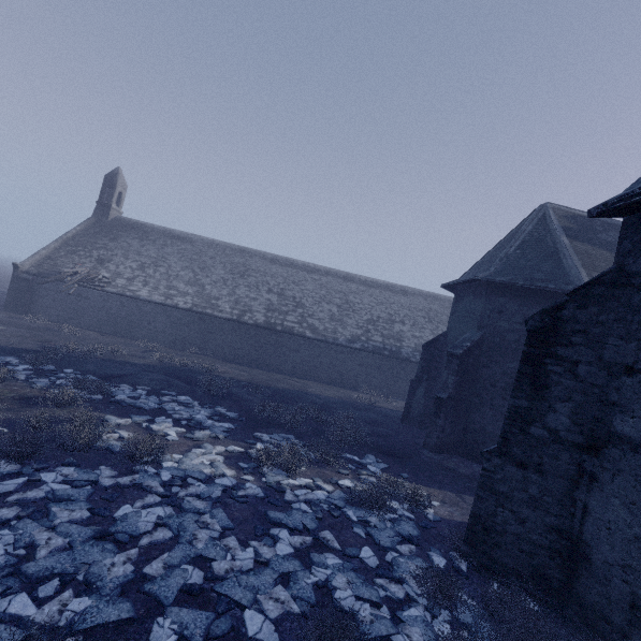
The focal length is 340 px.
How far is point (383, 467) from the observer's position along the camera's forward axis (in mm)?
10764

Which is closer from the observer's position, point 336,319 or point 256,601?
point 256,601

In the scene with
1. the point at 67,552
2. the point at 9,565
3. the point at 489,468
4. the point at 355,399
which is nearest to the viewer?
the point at 9,565

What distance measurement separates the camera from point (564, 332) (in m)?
6.42

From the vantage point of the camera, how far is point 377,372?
2496 cm

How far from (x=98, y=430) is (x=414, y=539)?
7.41 meters

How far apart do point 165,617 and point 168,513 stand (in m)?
2.14

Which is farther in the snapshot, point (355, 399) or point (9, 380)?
point (355, 399)

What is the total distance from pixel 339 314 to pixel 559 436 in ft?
69.2

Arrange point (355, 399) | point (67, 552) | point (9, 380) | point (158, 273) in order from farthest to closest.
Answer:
point (158, 273) > point (355, 399) > point (9, 380) > point (67, 552)

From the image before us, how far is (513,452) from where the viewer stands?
21.8 feet

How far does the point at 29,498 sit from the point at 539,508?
8821 mm

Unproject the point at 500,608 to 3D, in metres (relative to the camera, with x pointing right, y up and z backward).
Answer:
(2.85, -4.54, -5.54)

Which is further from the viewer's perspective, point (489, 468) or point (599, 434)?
point (489, 468)

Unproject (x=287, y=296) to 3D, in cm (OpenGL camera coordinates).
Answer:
(-262, 188, -2707)

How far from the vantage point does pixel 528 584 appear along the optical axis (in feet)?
20.5

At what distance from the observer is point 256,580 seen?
16.9ft

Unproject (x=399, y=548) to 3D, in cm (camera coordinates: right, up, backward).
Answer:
(154, -441, -677)

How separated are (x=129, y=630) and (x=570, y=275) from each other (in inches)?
609

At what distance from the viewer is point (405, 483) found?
9.92 metres

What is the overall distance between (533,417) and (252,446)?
7.17 metres

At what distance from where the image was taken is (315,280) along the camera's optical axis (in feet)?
97.2

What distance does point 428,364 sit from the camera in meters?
17.2
